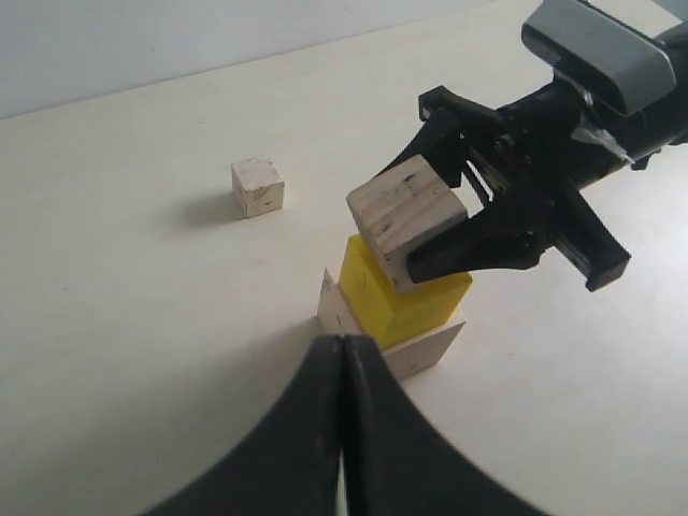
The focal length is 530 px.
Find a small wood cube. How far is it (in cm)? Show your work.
Pixel: (256, 182)
Opposite edges: (251, 158), (266, 212)
Size in the image = sqrt((266 - 251)**2 + (212 - 158)**2) = 56 px
Real size ~ 5.3 cm
Depth = focal length * real size / size in the image = 530 * 5.3 / 56 = 50.2 cm
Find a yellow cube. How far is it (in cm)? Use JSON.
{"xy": [392, 317], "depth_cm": 32.1}
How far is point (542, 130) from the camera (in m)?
0.287
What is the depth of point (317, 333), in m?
0.452
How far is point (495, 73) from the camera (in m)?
0.709
